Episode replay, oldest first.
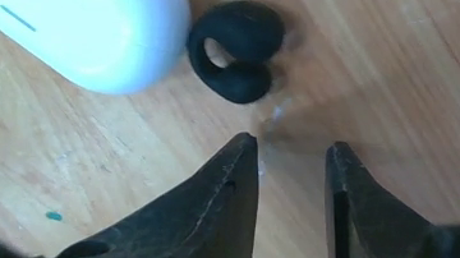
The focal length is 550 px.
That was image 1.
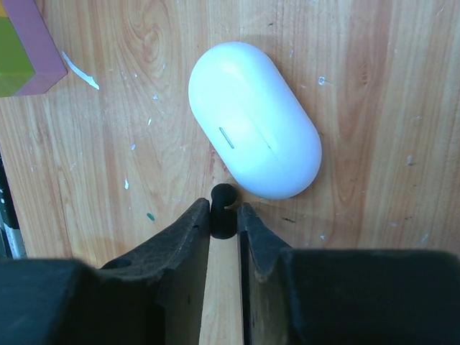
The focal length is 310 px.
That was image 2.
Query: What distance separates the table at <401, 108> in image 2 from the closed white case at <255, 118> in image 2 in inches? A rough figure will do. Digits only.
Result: 2
